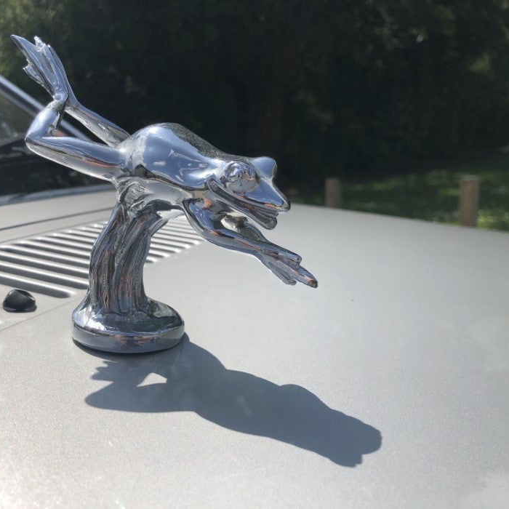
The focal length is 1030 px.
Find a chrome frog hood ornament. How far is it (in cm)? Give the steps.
Position in the image: (149, 203)
Edge pixels: (16, 35), (313, 286)
Span in the image = sqrt((313 - 16)**2 + (286 - 35)**2) = 389 px
Physical span ~ 13.4 cm
Depth = focal length * physical span / span in the image = 1030 * 13.4 / 389 = 35.5 cm
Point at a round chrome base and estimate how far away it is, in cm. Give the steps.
Position in the image: (129, 329)
Edge pixels: (72, 331), (184, 329)
Span in the image = sqrt((184 - 72)**2 + (331 - 329)**2) = 112 px
Physical span ~ 3.9 cm
Depth = focal length * physical span / span in the image = 1030 * 3.9 / 112 = 35.9 cm
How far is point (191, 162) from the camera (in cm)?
33.6
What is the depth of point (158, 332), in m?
0.363
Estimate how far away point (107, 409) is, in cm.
32.0
